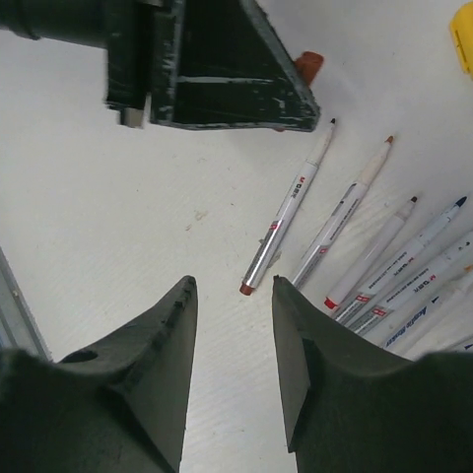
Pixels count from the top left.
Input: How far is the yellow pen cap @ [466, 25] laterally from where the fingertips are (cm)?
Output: right 12.9 cm
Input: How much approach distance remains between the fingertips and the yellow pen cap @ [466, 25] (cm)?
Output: 14.7 cm
